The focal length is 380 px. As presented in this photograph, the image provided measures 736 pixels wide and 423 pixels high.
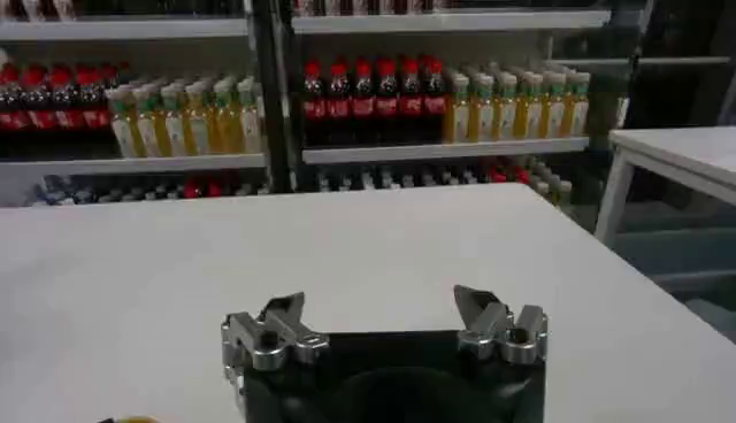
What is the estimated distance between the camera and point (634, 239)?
1.910 metres

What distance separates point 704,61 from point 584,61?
1.111 m

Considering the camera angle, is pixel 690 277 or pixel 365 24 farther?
pixel 690 277

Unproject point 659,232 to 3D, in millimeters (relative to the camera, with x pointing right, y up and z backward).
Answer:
(1505, -73, -1977)

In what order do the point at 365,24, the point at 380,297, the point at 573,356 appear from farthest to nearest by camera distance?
the point at 365,24
the point at 380,297
the point at 573,356

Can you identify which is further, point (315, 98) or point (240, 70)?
point (240, 70)

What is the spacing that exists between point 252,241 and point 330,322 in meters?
0.200

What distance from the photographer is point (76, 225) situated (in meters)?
0.560

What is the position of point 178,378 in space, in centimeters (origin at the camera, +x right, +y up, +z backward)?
(-15.7, -12.9, -30.6)

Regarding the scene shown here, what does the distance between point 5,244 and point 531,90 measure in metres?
1.216

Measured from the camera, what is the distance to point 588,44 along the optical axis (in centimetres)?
117.7

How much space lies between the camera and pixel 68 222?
57.2cm

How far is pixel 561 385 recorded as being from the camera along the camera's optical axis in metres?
0.295

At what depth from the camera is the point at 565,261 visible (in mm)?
457

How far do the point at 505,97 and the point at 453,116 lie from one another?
16.3 centimetres

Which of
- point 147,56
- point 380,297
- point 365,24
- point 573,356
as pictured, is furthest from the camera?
point 147,56

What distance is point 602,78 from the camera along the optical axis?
110.6 cm

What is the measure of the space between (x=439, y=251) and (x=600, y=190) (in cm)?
93.2

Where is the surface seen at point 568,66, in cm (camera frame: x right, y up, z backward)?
(64.6, 50.3, -124.4)

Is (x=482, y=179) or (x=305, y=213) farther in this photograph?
(x=482, y=179)

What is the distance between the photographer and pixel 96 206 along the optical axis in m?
0.626

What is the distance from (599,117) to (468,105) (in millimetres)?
395

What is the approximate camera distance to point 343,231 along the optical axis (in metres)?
0.534
